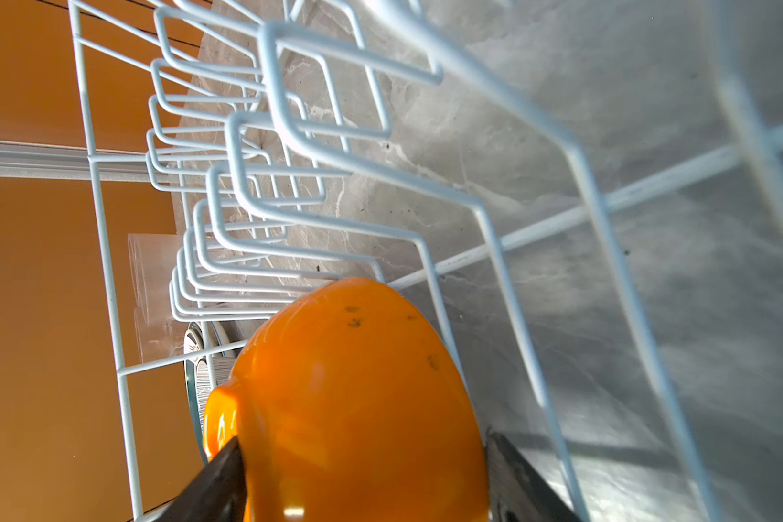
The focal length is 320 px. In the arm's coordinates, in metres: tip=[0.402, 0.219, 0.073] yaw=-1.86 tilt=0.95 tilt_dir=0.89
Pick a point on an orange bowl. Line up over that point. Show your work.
Orange bowl: pixel (356, 386)
Where the gripper would land: (364, 450)
Offset right in the picture ≈ 0.004 m
Offset up in the picture ≈ 0.022 m
Picture right, in the arm's axes = (cos(yaw), sin(yaw)) = (cos(-1.86), sin(-1.86)) = (-0.285, -0.958)
Picture up, in the arm's axes = (-sin(yaw), cos(yaw)) = (0.958, -0.285)
Move = offset right × picture right + offset up × picture up = 0.004 × (-0.285, -0.958) + 0.022 × (0.958, -0.285) = (0.020, -0.010) m
Goal = tip + move = (0.402, 0.219) + (0.020, -0.010) = (0.422, 0.209) m
Distance to move = √(0.020² + (-0.010)²) = 0.022 m
Lined up before moving (within 0.02 m)? 0.022 ≥ 0.02, so no
